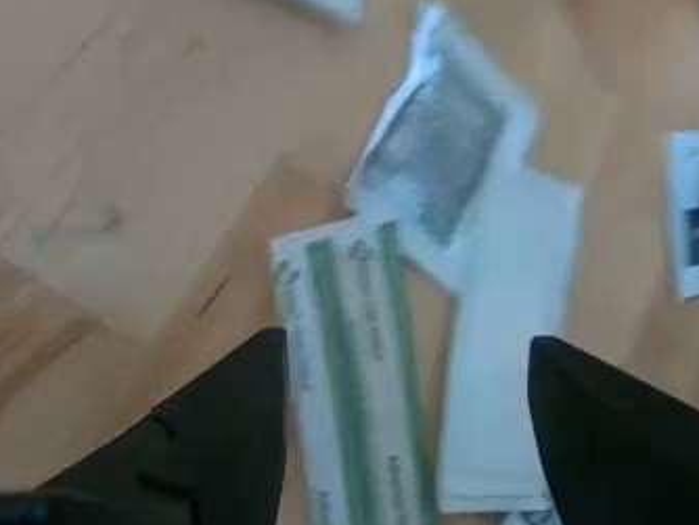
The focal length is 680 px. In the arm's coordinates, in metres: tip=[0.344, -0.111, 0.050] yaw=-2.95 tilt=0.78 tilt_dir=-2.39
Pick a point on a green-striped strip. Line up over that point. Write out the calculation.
Green-striped strip: at (354, 400)
Spot straight below the gripper: (278, 343)
Gap right in the image ~ 0.019 m
Gap up in the image ~ -0.014 m
Image right, in the arm's axes = (cos(yaw), sin(yaw)) = (cos(-2.95), sin(-2.95)) = (-0.982, -0.190)
Image up, in the arm's axes = (-sin(yaw), cos(yaw)) = (0.190, -0.982)
Move = gap right * image right + gap up * image up = 0.019 * (-0.982, -0.190) + (-0.014) * (0.190, -0.982) = (-0.021, 0.010) m
New position = tip + move = (0.344, -0.111) + (-0.021, 0.010) = (0.323, -0.101) m
Distance to move = sqrt((-0.021)**2 + 0.010**2) = 0.023 m
Lined up to begin with (within 0.02 m)? 0.023 >= 0.02, so no
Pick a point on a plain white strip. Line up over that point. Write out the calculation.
Plain white strip: at (503, 344)
Spot straight below the gripper: (278, 343)
Gap right in the image ~ 0.066 m
Gap up in the image ~ -0.005 m
Image right, in the arm's axes = (cos(yaw), sin(yaw)) = (cos(-2.95), sin(-2.95)) = (-0.982, -0.190)
Image up, in the arm's axes = (-sin(yaw), cos(yaw)) = (0.190, -0.982)
Move = gap right * image right + gap up * image up = 0.066 * (-0.982, -0.190) + (-0.005) * (0.190, -0.982) = (-0.066, -0.008) m
New position = tip + move = (0.344, -0.111) + (-0.066, -0.008) = (0.278, -0.119) m
Distance to move = sqrt((-0.066)**2 + (-0.008)**2) = 0.066 m
Lined up to begin with (within 0.02 m)? 0.066 >= 0.02, so no
